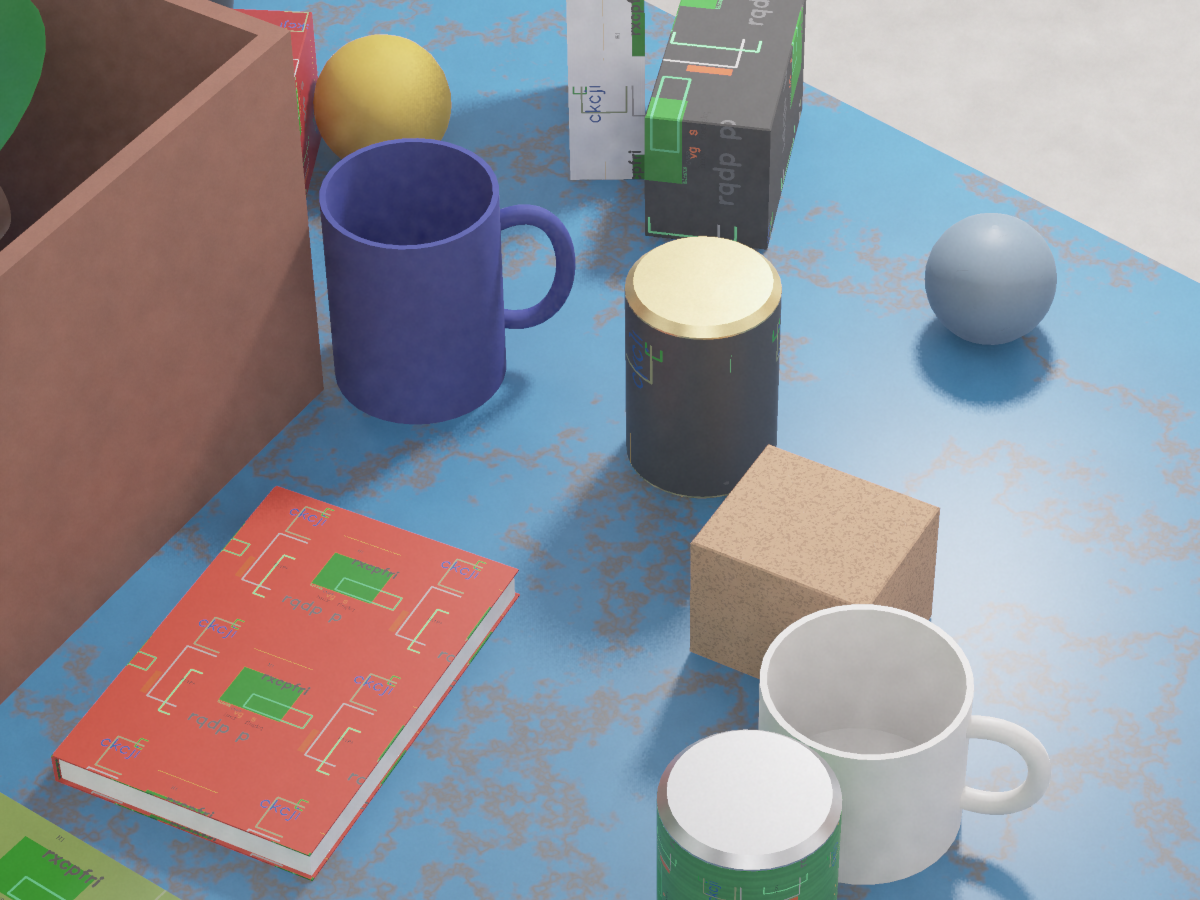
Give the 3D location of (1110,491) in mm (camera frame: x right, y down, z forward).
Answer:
(248, 20, 1576)

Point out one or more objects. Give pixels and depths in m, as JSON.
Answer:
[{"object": "mug", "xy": [886, 707], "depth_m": 1.446}, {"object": "book", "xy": [288, 681], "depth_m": 1.466}]

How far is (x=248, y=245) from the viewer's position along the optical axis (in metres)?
1.526

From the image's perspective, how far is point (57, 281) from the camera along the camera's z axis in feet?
4.592

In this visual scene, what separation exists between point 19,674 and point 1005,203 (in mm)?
596

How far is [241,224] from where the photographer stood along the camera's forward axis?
151.4 cm

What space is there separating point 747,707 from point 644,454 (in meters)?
0.156

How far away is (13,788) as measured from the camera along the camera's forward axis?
4.737ft

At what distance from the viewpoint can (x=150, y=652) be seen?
1.481m

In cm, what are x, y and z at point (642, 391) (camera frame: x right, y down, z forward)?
(2.0, -2.8, 154.3)

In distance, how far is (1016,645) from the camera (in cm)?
150.1

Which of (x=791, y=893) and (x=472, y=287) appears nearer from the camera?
(x=791, y=893)

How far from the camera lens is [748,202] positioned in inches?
66.81

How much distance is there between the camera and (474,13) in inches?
74.01

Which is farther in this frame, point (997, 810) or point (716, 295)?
point (716, 295)

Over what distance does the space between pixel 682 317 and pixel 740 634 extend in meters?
0.151

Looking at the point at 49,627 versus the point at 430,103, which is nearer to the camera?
the point at 49,627

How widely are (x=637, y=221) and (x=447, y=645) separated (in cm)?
34.3
